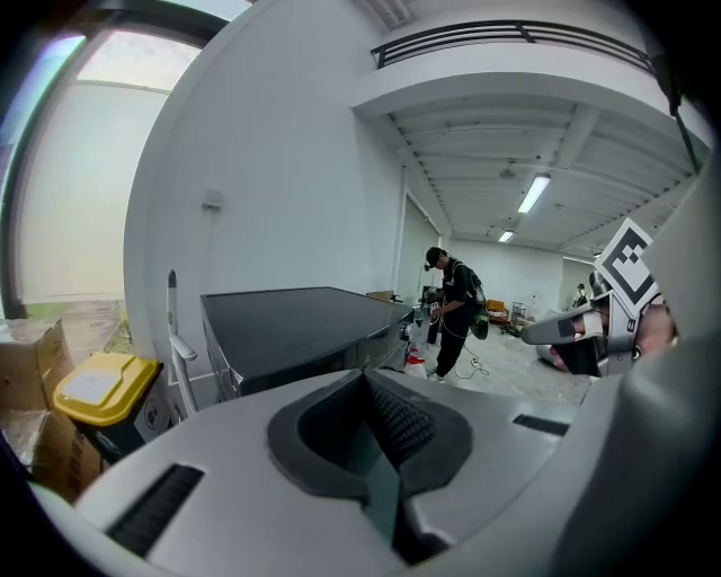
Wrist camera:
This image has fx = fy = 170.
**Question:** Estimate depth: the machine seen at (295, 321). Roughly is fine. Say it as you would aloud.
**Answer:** fifteen inches

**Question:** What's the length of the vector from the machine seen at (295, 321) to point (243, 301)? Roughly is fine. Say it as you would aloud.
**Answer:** nine inches

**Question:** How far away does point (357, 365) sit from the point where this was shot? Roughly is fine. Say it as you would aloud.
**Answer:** thirteen inches

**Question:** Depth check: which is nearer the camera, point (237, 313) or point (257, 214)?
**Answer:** point (237, 313)

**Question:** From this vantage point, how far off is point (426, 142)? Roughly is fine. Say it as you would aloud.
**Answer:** sixty-four inches

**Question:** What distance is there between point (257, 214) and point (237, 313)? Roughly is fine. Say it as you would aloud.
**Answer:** twenty-five inches

